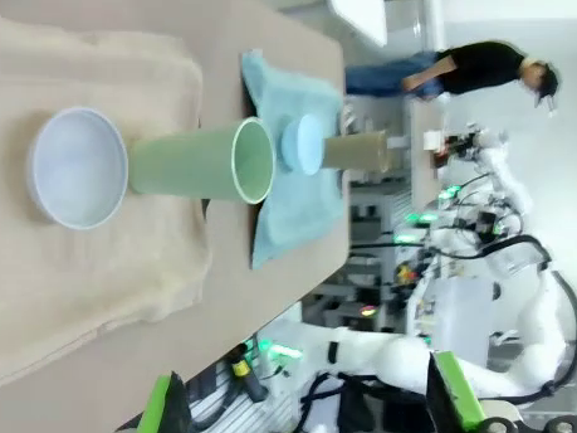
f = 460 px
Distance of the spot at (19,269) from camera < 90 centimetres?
Yes
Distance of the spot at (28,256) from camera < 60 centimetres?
Yes
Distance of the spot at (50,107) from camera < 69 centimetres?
Yes
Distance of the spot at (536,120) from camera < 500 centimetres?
Yes
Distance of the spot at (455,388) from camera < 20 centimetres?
Yes
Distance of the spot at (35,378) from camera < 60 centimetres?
Yes
